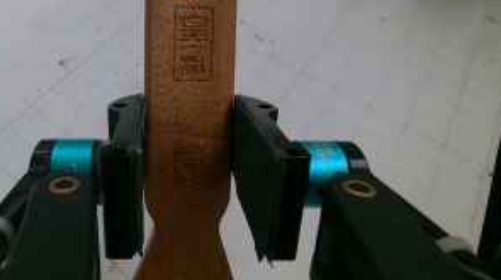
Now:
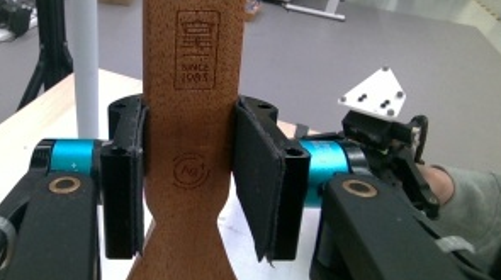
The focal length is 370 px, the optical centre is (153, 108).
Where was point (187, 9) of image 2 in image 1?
moved
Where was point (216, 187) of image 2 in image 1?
moved
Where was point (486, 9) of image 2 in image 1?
out of view
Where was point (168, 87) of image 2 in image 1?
moved
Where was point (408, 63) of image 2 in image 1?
out of view
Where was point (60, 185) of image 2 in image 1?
on the gripper
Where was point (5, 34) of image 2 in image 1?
out of view
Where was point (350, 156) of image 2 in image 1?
on the gripper
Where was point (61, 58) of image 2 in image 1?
out of view
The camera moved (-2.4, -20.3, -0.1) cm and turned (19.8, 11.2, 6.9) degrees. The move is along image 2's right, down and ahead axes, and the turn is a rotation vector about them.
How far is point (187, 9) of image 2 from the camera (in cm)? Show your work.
Match in image 1: it moved, so can't triangulate
Depth by eye ≈ 9.2 cm
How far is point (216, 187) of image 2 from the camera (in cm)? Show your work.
Match in image 1: it moved, so can't triangulate
Depth by eye ≈ 10.5 cm
